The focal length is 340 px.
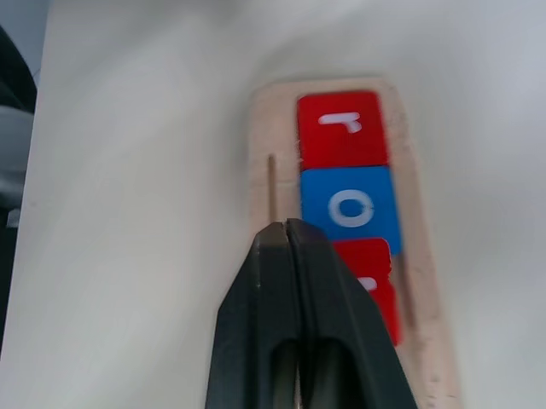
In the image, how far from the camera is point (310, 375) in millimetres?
60

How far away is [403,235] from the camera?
0.112m

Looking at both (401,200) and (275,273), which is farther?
(401,200)

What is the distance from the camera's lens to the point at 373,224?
0.345 feet

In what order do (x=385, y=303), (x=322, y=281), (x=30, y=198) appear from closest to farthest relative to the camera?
(x=322, y=281)
(x=385, y=303)
(x=30, y=198)

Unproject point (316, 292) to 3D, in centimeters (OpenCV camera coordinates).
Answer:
(0.9, 1.6, 6.2)

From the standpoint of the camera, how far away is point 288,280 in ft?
0.215

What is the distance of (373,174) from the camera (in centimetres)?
11.4

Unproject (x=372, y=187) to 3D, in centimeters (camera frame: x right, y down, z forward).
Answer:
(3.5, -0.6, 11.2)

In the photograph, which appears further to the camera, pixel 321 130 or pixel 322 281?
pixel 321 130

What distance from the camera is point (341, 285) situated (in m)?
0.064

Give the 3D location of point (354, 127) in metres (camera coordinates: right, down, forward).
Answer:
(0.031, -0.027, 0.120)

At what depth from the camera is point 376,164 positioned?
11.6 centimetres

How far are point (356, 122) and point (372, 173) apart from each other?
0.068ft

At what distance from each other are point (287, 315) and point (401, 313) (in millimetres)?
62

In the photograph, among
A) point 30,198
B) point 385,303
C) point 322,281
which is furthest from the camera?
point 30,198

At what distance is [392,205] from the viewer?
11.0 cm

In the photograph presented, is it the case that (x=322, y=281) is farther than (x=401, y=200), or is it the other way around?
(x=401, y=200)

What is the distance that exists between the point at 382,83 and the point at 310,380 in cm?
11.4

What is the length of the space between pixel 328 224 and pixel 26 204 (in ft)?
0.434

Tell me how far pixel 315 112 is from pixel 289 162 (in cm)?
2.1

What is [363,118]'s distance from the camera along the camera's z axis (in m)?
0.121
